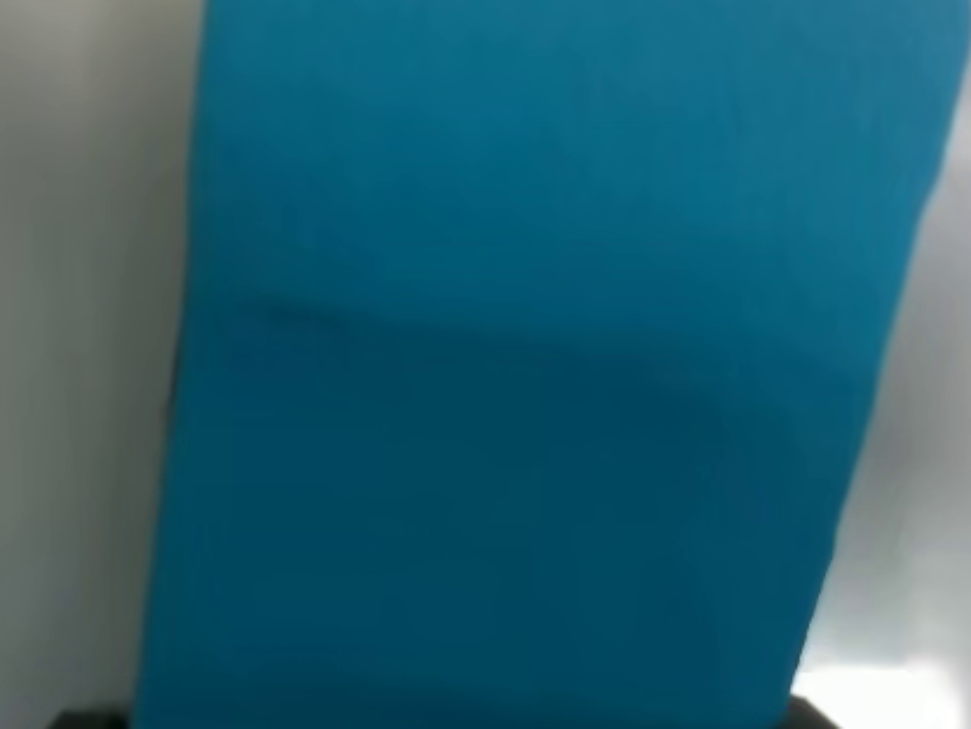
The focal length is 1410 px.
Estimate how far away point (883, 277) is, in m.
0.10
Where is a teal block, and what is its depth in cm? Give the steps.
Pixel: (547, 462)
Edges: (167, 448), (839, 515)
Size in the image = √((839 − 167)² + (515 − 448)²) = 675 px
Real size ≈ 5.0 cm
Distance = focal length × real size ÷ size in the image = 1410 × 5.0 ÷ 675 = 10.4 cm
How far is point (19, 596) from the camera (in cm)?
11.8
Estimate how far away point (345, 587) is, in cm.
10.5
